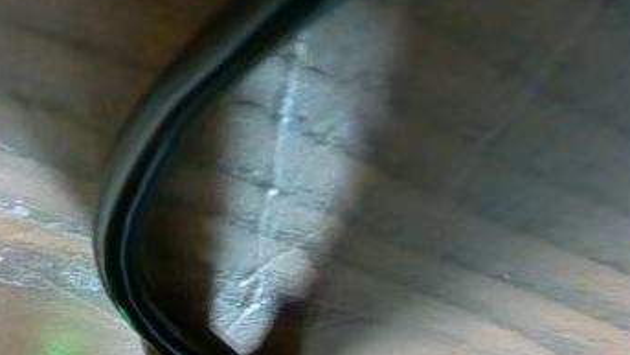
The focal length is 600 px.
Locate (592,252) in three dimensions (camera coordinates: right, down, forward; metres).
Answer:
(0.029, 0.008, 0.069)

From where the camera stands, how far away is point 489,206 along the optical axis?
0.06 m

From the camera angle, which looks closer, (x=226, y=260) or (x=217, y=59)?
(x=217, y=59)

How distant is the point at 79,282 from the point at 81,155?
0.98 inches

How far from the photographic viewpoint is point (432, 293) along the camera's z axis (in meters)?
0.07

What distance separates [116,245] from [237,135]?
0.02 m

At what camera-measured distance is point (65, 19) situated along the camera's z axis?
1.68 inches

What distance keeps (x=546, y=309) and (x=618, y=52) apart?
0.04 meters

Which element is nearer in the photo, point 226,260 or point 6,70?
point 6,70

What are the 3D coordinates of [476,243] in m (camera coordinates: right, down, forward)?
(0.017, 0.007, 0.067)

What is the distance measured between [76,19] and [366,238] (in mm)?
37

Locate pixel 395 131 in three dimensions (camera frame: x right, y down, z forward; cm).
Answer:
(0.7, -0.4, 5.3)

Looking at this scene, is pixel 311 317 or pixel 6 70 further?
pixel 311 317

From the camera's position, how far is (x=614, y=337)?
0.09 m

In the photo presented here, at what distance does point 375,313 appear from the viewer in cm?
7.9

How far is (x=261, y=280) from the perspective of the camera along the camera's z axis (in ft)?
0.24

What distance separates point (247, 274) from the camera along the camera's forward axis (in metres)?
0.07

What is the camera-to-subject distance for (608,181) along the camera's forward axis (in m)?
0.06

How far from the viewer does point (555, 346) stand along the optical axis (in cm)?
8.7

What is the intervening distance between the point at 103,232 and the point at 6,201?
1.1 cm

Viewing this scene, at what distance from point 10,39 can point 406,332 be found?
0.06 meters
